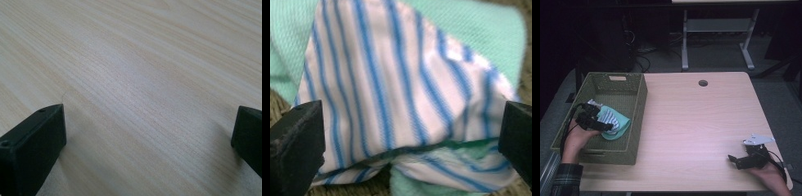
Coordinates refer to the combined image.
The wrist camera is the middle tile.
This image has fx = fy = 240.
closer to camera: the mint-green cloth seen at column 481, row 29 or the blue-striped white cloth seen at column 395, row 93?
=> The blue-striped white cloth.
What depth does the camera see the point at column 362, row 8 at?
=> 111mm.
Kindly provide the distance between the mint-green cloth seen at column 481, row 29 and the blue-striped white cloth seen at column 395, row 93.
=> 64mm.
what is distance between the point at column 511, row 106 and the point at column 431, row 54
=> 43mm.
